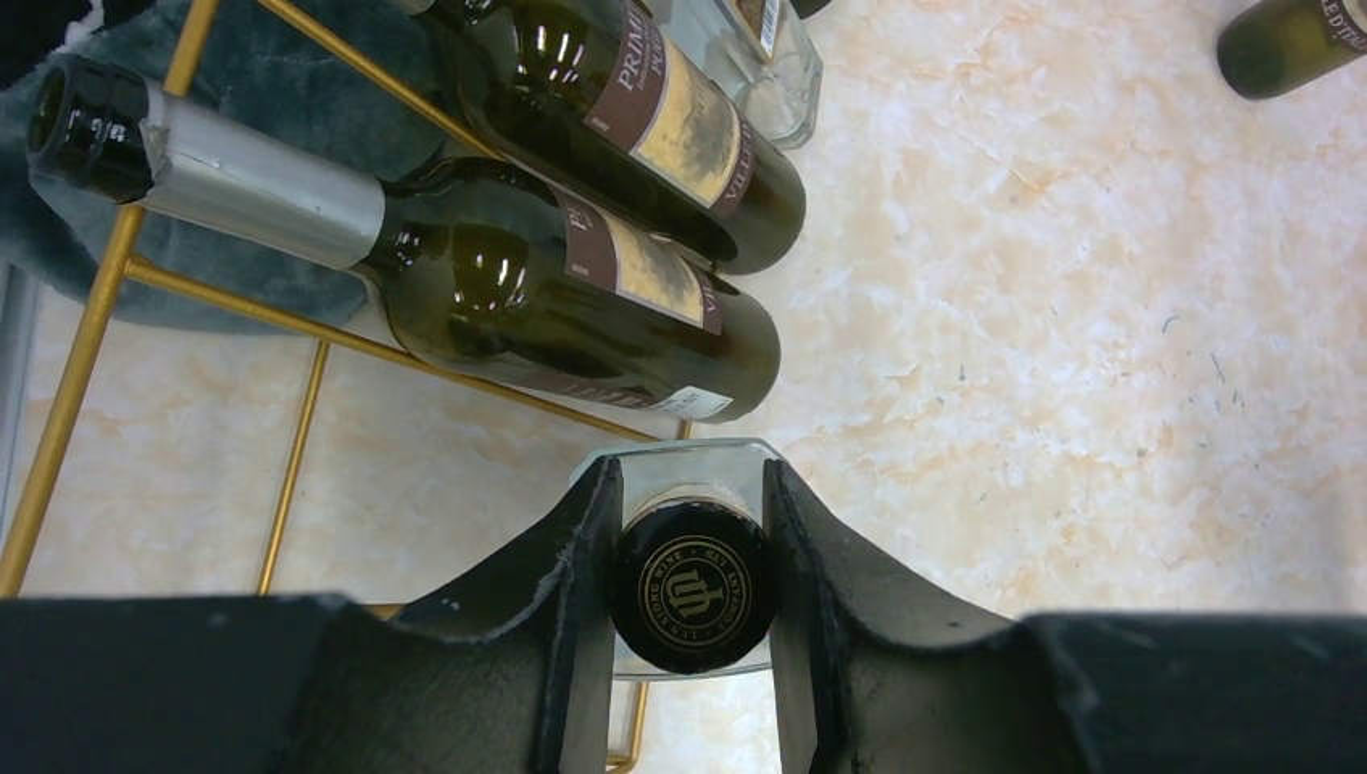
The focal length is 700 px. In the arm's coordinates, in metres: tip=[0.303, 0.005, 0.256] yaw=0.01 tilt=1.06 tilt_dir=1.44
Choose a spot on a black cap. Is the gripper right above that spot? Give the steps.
Black cap: pixel (693, 584)
Spot straight below the gripper: (694, 477)
Error right in the image ≈ -0.008 m
Error up in the image ≈ -0.019 m
Image right, in the arm's axes = (cos(yaw), sin(yaw)) = (cos(0.01), sin(0.01)) = (1.000, 0.010)
Image up, in the arm's axes = (-sin(yaw), cos(yaw)) = (-0.010, 1.000)
Move = error right × image right + error up × image up = -0.008 × (1.000, 0.010) + (-0.019) × (-0.010, 1.000) = (-0.008, -0.019) m
New position = tip + move = (0.303, 0.005) + (-0.008, -0.019) = (0.295, -0.014) m
Length of the move = √((-0.008)² + (-0.019)²) = 0.021 m
Lined up (within 0.02 m)? 0.021 ≥ 0.02, so no
